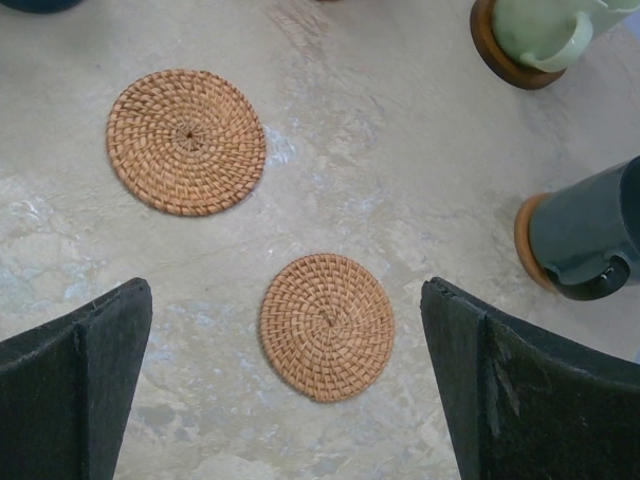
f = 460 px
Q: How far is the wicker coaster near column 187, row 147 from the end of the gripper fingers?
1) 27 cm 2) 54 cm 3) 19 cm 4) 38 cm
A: 3
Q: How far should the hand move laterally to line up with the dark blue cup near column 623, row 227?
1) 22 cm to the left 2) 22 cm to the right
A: 2
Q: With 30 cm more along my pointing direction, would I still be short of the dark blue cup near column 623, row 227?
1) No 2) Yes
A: 1
